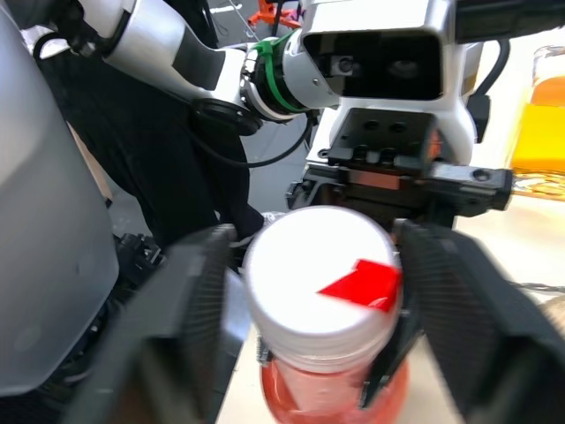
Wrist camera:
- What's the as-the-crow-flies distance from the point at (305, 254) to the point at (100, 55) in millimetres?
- 255 mm
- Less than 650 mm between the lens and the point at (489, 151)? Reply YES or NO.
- YES
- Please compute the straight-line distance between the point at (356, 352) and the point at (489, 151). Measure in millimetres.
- 352 mm
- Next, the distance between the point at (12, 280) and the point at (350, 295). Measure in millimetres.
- 243 mm
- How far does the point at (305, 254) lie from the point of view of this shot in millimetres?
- 91 mm
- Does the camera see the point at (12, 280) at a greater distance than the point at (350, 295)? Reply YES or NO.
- YES
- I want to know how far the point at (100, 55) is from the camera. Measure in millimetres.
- 260 mm
